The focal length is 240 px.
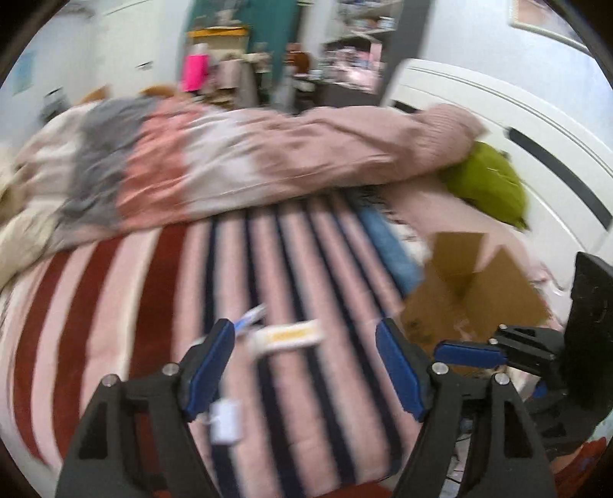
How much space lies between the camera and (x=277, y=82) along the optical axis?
2.08 meters

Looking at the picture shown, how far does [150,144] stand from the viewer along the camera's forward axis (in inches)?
15.25

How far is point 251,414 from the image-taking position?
0.23 metres

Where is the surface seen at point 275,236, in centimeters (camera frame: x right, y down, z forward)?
(-5.9, -4.4, 46.0)

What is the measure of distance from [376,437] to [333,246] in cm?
35.1

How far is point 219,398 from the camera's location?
0.756 feet

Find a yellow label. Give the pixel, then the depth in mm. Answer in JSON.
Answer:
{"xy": [291, 336], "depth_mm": 301}

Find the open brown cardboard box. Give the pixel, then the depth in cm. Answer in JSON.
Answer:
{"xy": [471, 294], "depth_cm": 33.3}

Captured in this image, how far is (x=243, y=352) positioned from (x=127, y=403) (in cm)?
24.3

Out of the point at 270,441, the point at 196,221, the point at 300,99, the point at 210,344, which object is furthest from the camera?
the point at 300,99

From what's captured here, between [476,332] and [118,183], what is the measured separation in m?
0.74

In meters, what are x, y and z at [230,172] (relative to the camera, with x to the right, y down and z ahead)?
(-0.153, -0.178, 0.441)

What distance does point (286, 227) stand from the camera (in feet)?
1.60

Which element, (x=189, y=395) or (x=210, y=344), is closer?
(x=189, y=395)

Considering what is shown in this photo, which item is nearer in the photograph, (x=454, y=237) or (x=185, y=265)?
(x=454, y=237)

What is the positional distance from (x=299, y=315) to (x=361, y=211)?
0.36 metres

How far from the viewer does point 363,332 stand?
13.35 inches

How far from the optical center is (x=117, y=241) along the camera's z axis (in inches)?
14.18

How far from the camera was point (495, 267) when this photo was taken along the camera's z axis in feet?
0.94
